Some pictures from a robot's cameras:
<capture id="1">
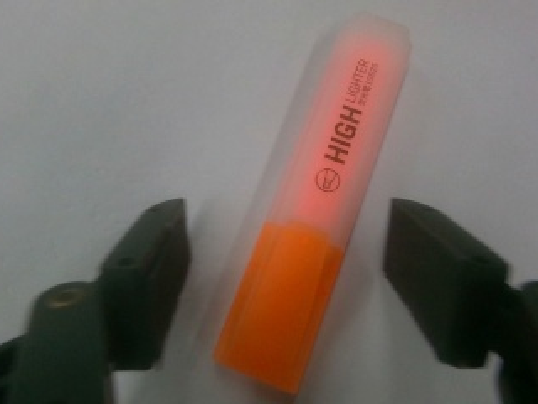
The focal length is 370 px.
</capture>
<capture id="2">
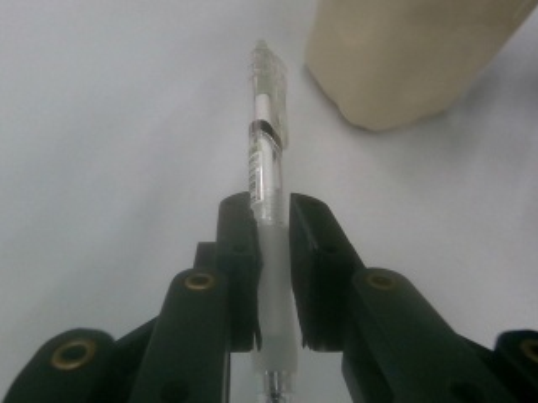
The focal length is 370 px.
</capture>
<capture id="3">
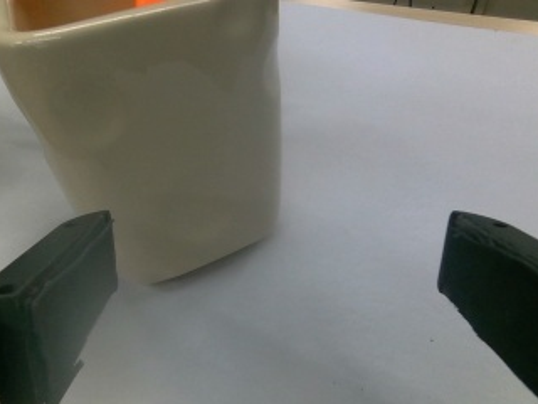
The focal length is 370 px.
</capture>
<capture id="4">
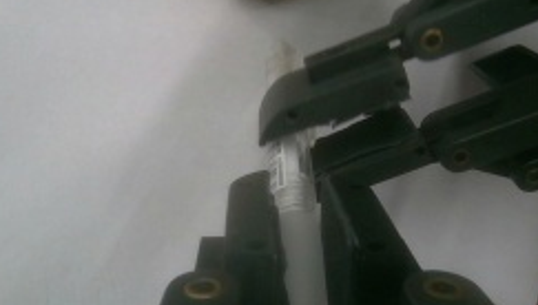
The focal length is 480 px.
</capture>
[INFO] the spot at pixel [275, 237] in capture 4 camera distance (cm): 8.5
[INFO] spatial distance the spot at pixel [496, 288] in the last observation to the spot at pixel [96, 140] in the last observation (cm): 15.9
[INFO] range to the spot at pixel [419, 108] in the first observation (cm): 13.4
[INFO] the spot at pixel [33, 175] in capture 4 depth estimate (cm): 15.9
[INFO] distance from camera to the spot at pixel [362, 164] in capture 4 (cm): 13.0
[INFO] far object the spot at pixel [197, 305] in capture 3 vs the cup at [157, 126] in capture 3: spot at pixel [197, 305] in capture 3
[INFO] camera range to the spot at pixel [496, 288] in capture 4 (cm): 18.2
